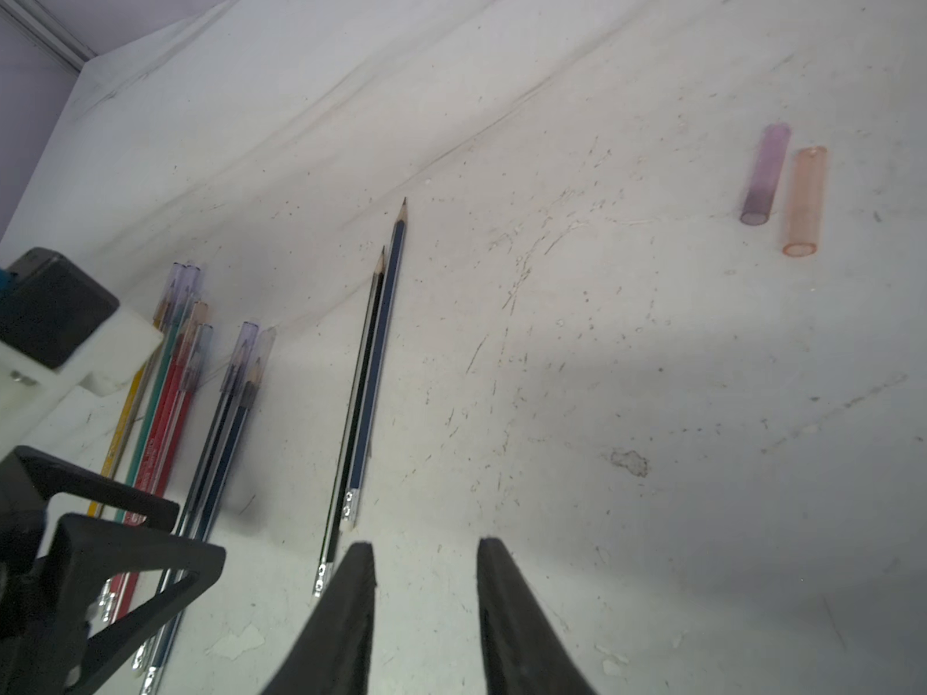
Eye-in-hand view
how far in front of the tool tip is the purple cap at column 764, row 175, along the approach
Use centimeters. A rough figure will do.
13 cm
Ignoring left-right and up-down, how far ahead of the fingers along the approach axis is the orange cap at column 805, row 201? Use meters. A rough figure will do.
0.12 m
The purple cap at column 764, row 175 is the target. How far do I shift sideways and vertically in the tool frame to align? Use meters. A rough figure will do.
0.16 m right, 0.07 m up
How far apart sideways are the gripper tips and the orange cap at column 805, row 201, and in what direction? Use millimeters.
167 mm right
